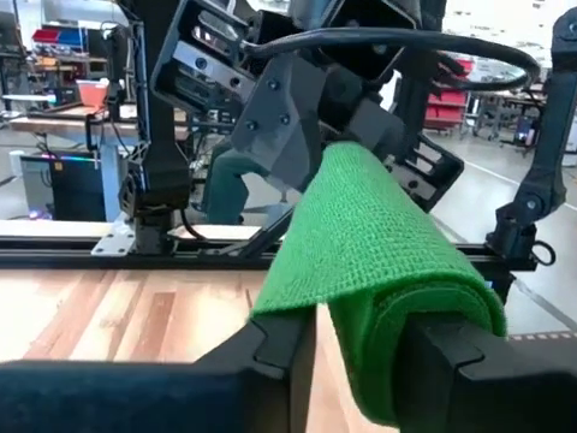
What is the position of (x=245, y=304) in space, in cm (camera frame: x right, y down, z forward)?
(-5.5, 11.6, 51.3)

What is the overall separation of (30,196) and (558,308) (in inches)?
117.32

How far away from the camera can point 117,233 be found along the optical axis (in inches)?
24.76

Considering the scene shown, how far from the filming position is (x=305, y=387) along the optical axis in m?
0.070

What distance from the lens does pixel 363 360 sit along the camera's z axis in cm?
7.9

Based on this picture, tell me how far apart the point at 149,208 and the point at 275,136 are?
0.410 metres

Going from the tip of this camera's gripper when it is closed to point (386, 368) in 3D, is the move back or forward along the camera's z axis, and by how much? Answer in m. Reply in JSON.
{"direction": "back", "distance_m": 0.027}

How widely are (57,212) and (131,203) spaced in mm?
2070

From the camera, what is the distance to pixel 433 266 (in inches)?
2.88

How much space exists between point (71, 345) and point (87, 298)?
0.091 metres

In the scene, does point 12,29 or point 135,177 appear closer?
point 135,177

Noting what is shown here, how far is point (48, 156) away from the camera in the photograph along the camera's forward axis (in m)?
2.170

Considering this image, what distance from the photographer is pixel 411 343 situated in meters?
0.072

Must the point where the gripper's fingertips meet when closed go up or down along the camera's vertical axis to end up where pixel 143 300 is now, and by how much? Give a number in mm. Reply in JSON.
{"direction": "down", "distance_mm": 88}

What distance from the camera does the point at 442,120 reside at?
5.266 meters

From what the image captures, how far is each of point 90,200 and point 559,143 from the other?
2.240 metres

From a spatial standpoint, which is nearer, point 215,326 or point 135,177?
point 215,326

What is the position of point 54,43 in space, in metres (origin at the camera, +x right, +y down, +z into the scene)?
(-2.663, -1.968, 4.529)

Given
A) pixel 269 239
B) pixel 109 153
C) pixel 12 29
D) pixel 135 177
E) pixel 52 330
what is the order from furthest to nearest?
pixel 12 29, pixel 109 153, pixel 269 239, pixel 135 177, pixel 52 330

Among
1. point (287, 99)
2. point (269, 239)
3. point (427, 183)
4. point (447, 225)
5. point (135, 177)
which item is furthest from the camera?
point (447, 225)

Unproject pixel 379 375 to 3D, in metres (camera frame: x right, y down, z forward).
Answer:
(0.019, 0.033, 0.080)

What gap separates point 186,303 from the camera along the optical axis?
505mm

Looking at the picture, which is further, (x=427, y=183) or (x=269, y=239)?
(x=269, y=239)

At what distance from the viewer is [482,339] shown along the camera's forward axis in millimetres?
64

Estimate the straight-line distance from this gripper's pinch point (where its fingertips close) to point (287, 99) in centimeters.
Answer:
11.1

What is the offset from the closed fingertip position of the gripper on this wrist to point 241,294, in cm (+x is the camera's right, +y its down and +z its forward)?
(-7.9, 8.6, 42.6)

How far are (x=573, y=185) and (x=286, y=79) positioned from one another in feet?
17.321
